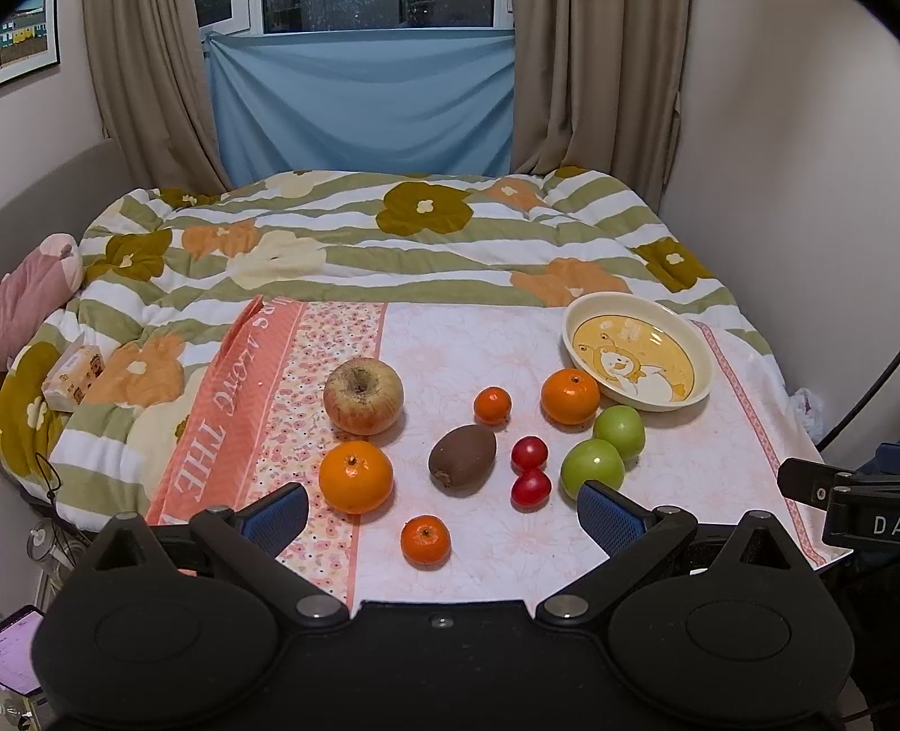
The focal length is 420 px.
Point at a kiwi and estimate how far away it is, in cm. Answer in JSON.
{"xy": [460, 457], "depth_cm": 34.5}
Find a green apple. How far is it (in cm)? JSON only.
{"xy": [595, 457], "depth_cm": 33.1}
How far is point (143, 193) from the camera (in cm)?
101.0
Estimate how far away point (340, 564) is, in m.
0.31
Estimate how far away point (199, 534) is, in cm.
8.3
